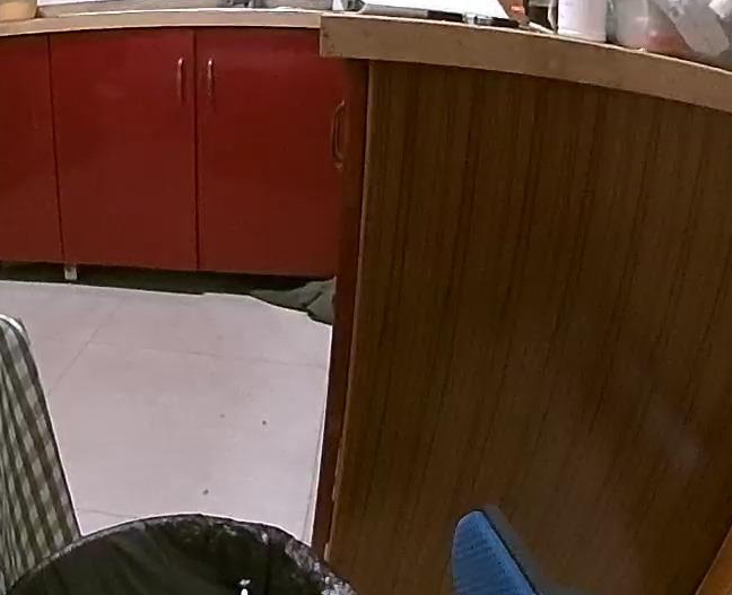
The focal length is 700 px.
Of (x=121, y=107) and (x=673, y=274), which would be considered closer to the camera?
(x=673, y=274)

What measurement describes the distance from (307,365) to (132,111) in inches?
31.21

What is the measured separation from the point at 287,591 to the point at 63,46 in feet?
5.299

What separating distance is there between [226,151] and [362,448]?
1.161m

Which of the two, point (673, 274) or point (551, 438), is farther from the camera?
point (551, 438)

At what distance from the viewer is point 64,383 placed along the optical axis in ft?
4.655

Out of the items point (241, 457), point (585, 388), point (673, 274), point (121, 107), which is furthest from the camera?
point (121, 107)

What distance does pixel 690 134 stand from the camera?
2.003 ft

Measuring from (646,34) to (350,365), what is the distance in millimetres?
464

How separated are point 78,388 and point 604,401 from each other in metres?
1.115

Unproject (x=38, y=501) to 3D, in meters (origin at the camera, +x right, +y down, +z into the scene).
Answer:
(-0.277, 0.177, 0.530)

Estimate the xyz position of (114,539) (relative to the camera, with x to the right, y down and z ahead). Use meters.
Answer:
(-0.163, 0.162, 0.420)

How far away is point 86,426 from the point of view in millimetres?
1285

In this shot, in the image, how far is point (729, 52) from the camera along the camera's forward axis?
577 mm

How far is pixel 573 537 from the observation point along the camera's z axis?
0.824 metres

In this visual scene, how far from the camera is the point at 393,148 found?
632mm

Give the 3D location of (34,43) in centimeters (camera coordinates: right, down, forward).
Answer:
(-83.2, -68.7, 158.2)

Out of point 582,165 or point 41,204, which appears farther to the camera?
point 41,204

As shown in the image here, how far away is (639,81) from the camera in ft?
1.891

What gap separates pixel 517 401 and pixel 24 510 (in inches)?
20.09

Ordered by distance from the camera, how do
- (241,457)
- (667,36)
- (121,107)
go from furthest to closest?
(121,107)
(241,457)
(667,36)

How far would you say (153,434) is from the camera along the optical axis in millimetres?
1287

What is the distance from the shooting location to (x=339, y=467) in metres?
0.781
